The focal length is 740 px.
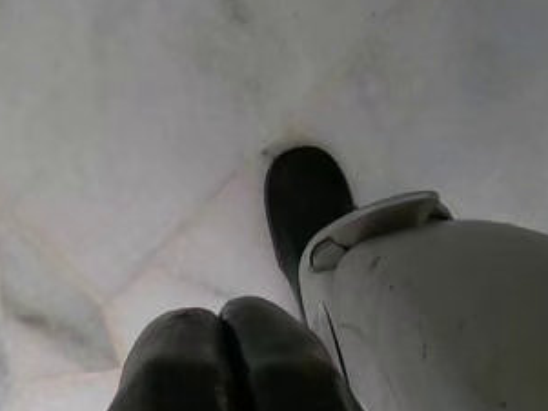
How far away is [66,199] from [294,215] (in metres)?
0.201

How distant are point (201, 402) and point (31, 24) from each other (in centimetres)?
62.7

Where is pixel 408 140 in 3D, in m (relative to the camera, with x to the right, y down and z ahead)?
(0.109, -0.053, 0.646)

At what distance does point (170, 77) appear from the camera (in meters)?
0.639

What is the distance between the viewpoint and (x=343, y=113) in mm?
644

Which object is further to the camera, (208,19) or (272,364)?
(208,19)

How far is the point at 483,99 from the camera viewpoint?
64.7 centimetres

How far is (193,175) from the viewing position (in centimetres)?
64.3

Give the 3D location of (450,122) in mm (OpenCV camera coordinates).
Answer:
(142, -67, 647)

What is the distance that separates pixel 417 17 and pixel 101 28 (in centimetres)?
26.4

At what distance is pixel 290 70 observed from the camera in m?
0.641

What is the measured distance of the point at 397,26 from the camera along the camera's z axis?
25.29 inches

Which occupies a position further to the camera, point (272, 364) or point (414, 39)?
point (414, 39)

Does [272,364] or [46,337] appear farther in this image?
[46,337]

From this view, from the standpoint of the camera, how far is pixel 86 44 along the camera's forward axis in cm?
63.5

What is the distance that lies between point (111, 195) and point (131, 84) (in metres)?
0.097

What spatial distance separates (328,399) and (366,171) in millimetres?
582

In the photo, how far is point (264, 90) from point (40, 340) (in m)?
0.301

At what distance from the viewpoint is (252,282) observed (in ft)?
2.117

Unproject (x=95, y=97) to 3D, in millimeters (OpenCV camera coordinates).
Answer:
(-157, -95, 637)

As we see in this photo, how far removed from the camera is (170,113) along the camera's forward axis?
64.0 cm
